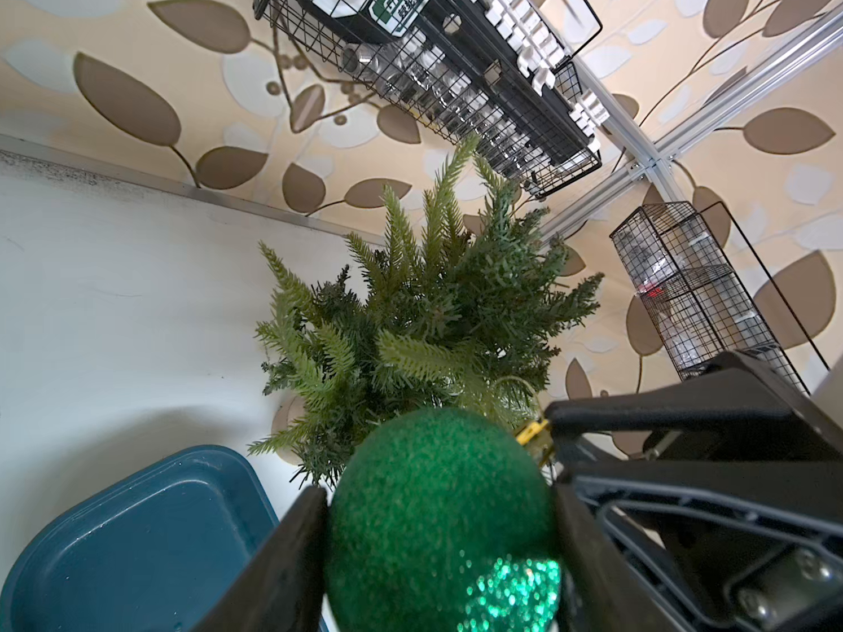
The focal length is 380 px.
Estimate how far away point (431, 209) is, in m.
0.276
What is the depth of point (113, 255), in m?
0.422
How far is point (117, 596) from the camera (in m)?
0.311
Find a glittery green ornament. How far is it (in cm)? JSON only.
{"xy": [437, 512], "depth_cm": 7.2}
